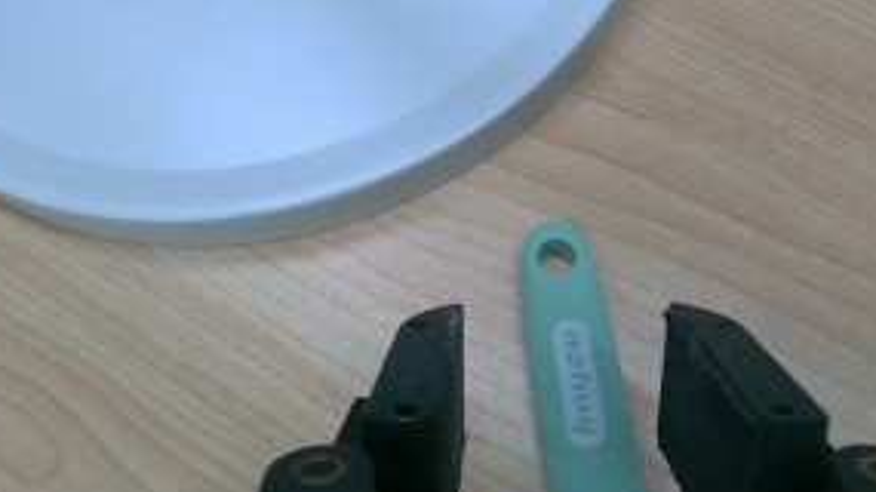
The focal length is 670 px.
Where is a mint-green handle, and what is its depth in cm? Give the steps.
Location: (591, 441)
Edges: (541, 465), (634, 447)
Size in the image = sqrt((634 - 541)^2 + (465 - 447)^2) = 95 px
Real size ≈ 1.8 cm
Distance from the camera = focal length * real size / size in the image = 670 * 1.8 / 95 = 12.7 cm
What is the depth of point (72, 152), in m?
0.14
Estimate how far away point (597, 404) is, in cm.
12.6
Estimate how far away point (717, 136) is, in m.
0.15
